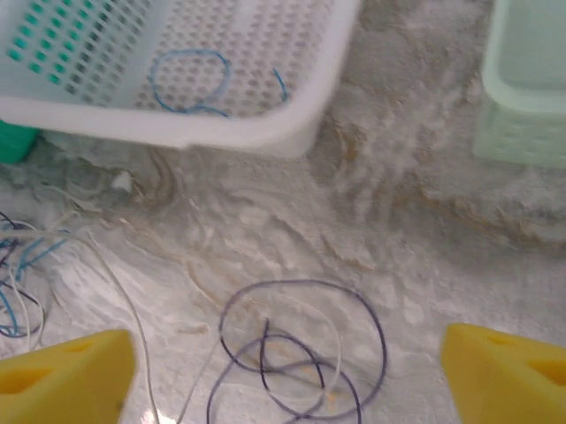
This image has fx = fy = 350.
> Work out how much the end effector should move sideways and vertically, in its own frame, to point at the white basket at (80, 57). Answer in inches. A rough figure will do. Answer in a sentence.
The sideways and vertical offset from the gripper's axis to the white basket at (80, 57) is 7 inches to the left and 3 inches up.
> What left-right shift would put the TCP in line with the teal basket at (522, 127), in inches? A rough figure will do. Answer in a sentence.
The horizontal offset in the image from the tool tip to the teal basket at (522, 127) is 5 inches to the right.
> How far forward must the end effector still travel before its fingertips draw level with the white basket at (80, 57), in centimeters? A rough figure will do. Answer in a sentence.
In the pointing direction, the distance still to close between the jaws and the white basket at (80, 57) is 24 centimeters.
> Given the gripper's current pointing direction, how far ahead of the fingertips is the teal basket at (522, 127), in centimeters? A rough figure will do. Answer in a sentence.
For the fingertips to be even with the teal basket at (522, 127), the arm must advance 10 centimeters.
